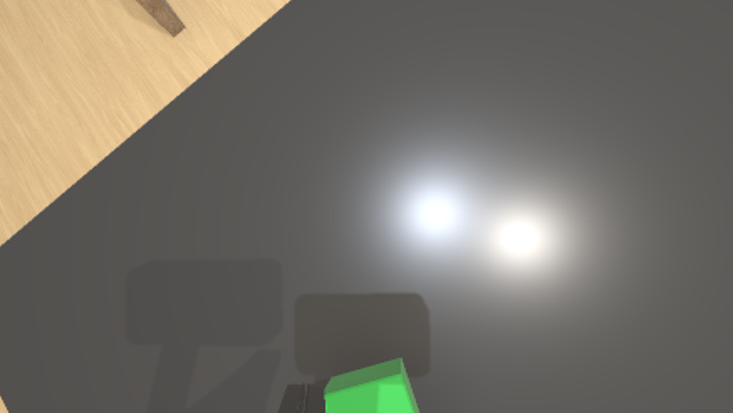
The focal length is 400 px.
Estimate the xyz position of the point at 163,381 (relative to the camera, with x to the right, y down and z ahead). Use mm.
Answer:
(-120, 103, 220)

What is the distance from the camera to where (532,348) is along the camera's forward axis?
0.208 meters

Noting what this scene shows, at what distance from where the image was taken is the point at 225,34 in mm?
949

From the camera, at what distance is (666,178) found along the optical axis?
214 mm

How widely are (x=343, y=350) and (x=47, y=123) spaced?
3.735ft

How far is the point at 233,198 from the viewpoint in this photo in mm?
231

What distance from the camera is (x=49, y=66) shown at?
984 mm

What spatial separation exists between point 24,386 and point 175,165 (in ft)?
0.557

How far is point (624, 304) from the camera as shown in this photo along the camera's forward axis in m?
0.207

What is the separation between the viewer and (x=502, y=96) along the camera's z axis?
0.742 ft

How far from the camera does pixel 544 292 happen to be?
211 mm

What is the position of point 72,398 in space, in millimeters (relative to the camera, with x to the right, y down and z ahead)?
(-180, 118, 223)

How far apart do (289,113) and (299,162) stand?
0.099ft

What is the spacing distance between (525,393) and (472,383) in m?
0.026

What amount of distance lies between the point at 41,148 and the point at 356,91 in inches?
43.37

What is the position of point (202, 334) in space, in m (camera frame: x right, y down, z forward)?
(-0.096, 0.075, 0.222)

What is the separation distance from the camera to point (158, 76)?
0.951 metres
